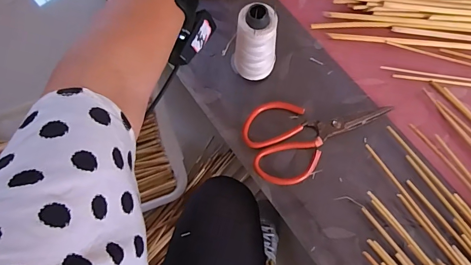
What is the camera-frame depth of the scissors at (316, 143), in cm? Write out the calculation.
Opposite edges: (256, 107), (385, 113)
Real span parallel to the image plane: about 16.3 cm
Span in pixels = sqrt((385 - 256)^2 + (113 - 107)^2) = 129 px
Focal length: about 360 px
Depth = focal length * real span / span in pixels = 360 * 16.3 / 129 = 45.5 cm
